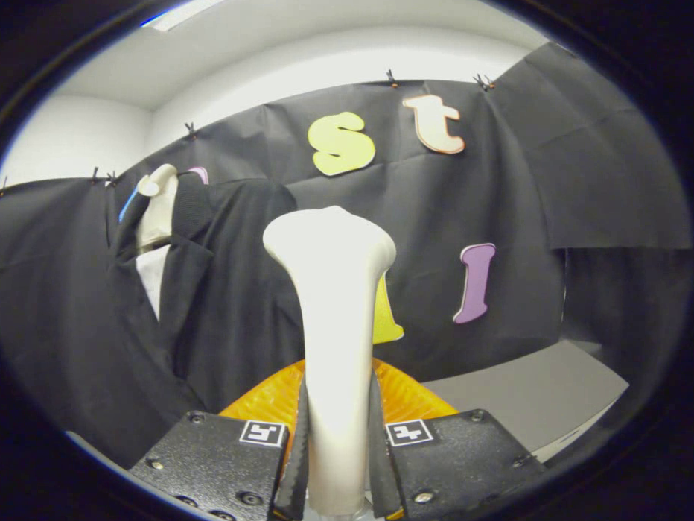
dist the point at <325, 168> to the point at <356, 355> (centimetres) = 69.4
pale neck form position in the image = <158, 205>
the point at <142, 302> / the dark jacket at <216, 291> distance (centimetres) = 15.9
